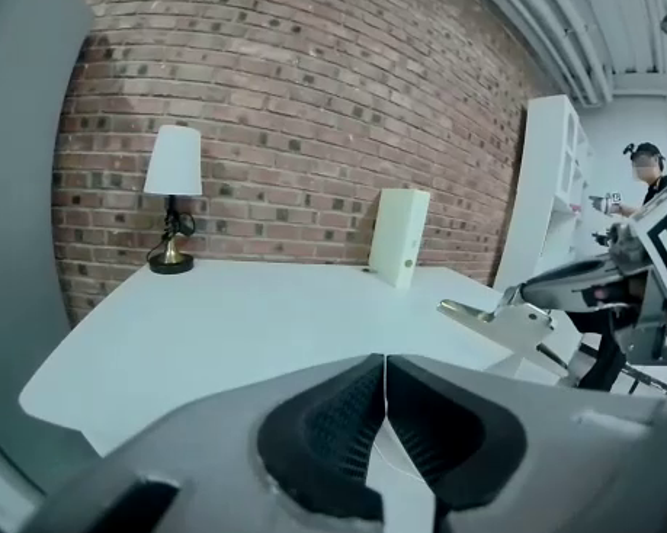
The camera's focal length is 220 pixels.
Checking: how far is the point at 333,263 from my camera right now?

86.7 centimetres

the point at 198,127 vs the point at 375,188, which is further away

The point at 375,188

If you measured straight from the point at 504,92 to the point at 375,188 with a ruler, what would you get?

113.3 centimetres

Which is closer to the camera if you compare the point at 493,275 and the point at 504,92?

The point at 504,92

Depth reading at the point at 230,241?

72.4 centimetres

In the actual world, the point at 523,279 is how far from the point at 333,263?

114.1 centimetres

Is the point at 523,279 less than 220 centimetres from the camera? (yes/no)

Yes

